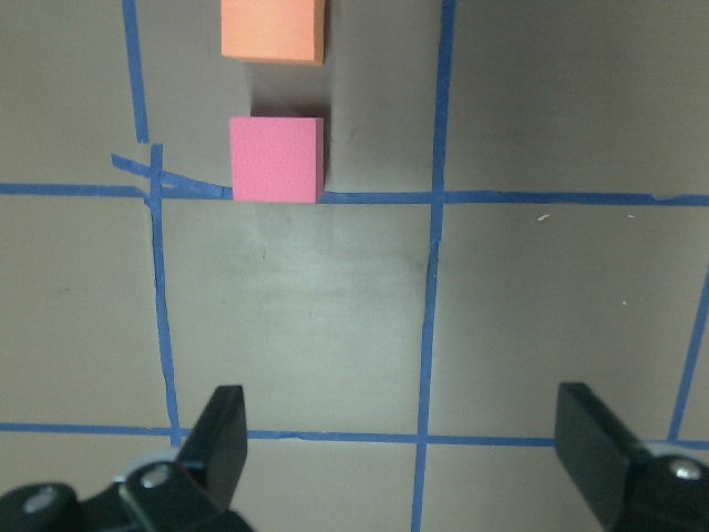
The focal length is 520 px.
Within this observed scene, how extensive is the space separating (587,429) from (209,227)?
1.230 ft

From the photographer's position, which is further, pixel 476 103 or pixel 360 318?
pixel 360 318

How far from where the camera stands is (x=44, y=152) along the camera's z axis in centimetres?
42.4

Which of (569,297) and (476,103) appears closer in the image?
(476,103)

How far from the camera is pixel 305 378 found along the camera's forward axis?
19.06 inches

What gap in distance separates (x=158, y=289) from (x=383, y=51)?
0.912 ft

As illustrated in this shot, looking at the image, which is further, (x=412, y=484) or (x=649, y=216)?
(x=412, y=484)

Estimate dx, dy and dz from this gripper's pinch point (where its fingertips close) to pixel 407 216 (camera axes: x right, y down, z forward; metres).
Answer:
(0.025, -0.078, 0.276)

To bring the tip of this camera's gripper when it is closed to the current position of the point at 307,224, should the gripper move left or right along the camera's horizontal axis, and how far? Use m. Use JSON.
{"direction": "left", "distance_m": 0.059}

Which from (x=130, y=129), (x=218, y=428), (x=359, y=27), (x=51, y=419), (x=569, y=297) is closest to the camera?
(x=218, y=428)

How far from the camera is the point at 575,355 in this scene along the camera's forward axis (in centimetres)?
47.2

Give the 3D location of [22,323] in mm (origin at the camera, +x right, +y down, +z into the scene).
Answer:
(-312, 54, 472)

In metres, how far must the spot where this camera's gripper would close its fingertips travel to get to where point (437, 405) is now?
0.35

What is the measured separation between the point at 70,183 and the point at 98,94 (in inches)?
3.09

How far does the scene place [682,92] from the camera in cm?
40.0

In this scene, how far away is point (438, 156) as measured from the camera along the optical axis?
41.9cm

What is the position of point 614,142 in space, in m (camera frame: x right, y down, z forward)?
(0.200, -0.097, 0.413)

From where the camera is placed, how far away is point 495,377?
1.576 ft

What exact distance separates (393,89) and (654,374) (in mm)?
348

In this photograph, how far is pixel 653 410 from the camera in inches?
19.19

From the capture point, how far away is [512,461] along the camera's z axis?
50.8 cm

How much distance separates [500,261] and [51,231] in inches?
15.24

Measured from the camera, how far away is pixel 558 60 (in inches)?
15.55

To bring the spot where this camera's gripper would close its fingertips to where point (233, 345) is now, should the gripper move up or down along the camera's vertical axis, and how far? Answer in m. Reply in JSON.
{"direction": "down", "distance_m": 0.036}

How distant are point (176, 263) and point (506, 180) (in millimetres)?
290

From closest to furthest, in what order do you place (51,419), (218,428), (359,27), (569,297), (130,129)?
(218,428)
(359,27)
(130,129)
(569,297)
(51,419)

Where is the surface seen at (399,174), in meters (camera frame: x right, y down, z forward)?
(0.029, -0.073, 0.424)
